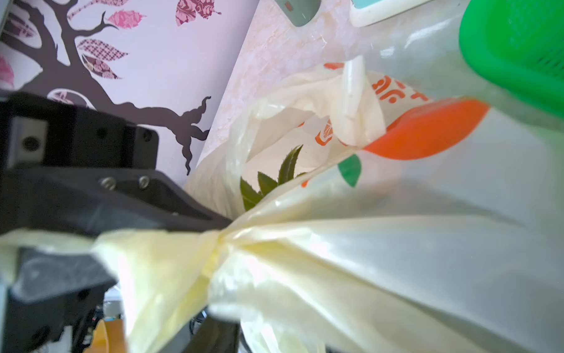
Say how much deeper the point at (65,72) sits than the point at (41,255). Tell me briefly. About 36.6 cm.
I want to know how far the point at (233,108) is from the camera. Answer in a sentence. It's about 59.8 cm away.
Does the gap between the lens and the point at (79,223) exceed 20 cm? no
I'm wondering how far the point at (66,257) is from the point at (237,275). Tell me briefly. Around 7.1 cm, point to point.
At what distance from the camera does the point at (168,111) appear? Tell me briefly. 61.0 cm from the camera.
